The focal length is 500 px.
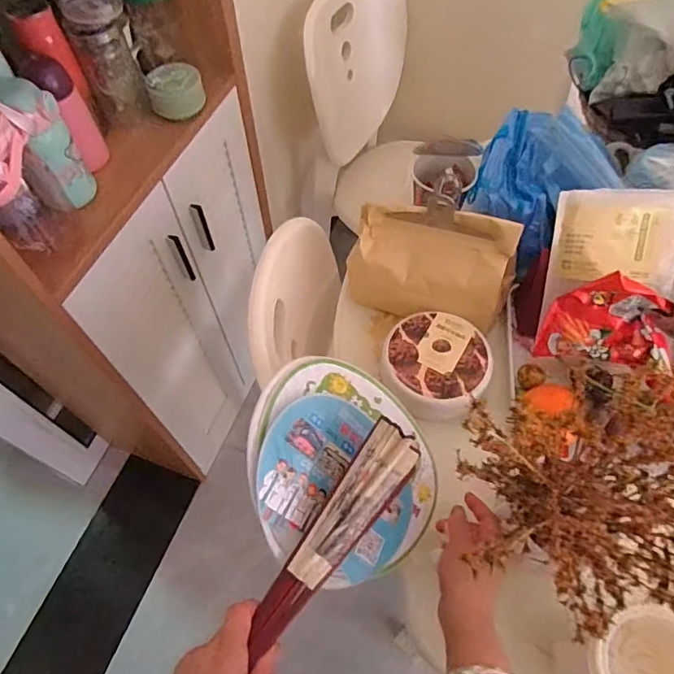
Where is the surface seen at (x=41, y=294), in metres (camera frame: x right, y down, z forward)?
(-0.381, -0.054, 0.637)

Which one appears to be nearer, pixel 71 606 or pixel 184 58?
pixel 184 58

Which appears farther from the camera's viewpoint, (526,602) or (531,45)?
(531,45)

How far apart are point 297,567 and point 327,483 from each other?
81 mm

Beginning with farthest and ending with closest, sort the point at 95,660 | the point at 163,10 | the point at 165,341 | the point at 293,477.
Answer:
the point at 95,660, the point at 165,341, the point at 163,10, the point at 293,477

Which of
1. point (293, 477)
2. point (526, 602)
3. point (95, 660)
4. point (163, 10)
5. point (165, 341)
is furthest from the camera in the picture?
point (95, 660)

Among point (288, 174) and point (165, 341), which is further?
point (288, 174)

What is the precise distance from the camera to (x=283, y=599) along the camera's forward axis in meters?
0.420

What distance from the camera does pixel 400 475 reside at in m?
0.475

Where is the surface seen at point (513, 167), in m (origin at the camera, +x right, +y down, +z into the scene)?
(0.264, -0.253, 0.757)

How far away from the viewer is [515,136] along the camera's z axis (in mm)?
765

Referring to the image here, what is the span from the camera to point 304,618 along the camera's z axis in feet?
3.617

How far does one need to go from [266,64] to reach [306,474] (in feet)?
3.054

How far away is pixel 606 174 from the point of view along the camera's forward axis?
65.0 centimetres

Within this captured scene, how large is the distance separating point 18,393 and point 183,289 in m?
0.451

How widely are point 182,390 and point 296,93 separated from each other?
2.398ft

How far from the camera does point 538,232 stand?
69.4 cm

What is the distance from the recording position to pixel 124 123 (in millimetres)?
789

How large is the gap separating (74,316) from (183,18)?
1.648 ft

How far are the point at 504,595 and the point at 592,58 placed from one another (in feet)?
2.641

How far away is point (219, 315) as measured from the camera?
1.092 metres

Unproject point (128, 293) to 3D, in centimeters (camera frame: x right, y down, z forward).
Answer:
(-33.7, -7.1, 80.3)

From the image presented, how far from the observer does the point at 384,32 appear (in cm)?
111.1
